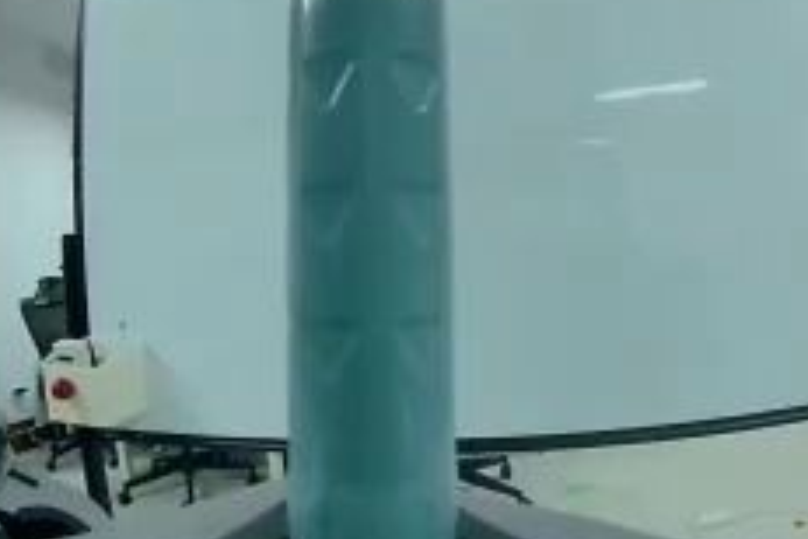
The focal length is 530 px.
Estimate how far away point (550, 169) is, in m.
0.575
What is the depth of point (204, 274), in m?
0.675
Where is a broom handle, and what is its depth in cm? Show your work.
Position in the image: (365, 278)
Edge pixels: (292, 379), (449, 379)
Apparent size = 449 - 292 = 157 px
Real size ≈ 2.2 cm
Distance = focal length · real size / apparent size = 530 · 2.2 / 157 = 7.4 cm
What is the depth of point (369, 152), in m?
0.068
